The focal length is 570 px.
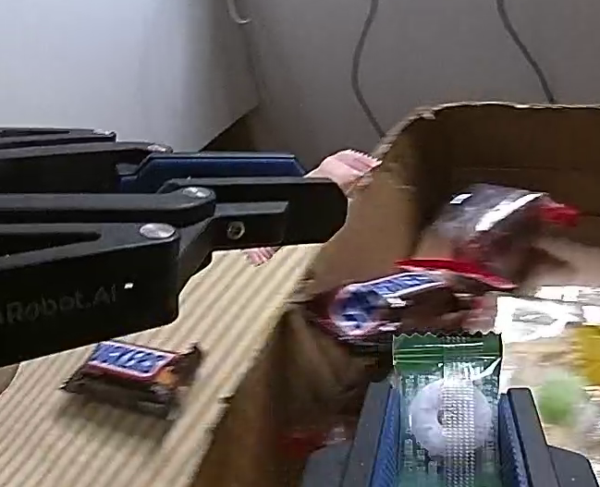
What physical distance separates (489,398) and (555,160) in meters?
0.198

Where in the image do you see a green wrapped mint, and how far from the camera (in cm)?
(450, 416), 11.4 cm

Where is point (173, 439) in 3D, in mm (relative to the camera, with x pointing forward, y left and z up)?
(245, 61, -86)

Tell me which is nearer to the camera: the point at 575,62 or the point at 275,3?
the point at 575,62

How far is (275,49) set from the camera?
702mm

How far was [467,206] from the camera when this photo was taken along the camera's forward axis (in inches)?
10.18

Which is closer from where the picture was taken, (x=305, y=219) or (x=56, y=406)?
(x=305, y=219)

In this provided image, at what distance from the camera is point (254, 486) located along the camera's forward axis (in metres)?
0.177

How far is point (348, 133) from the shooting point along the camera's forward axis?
0.705 metres

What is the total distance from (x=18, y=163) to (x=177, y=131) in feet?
1.876

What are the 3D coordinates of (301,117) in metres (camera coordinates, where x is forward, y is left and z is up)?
(0.744, 0.001, 0.164)

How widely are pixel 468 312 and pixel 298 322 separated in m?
0.066

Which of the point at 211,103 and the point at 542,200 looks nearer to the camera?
the point at 542,200

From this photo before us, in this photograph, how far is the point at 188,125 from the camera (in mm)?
715

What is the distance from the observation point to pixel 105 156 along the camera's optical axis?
16.5cm

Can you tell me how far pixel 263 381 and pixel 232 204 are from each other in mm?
73

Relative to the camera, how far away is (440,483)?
0.104m

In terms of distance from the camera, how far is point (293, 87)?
72.1 centimetres
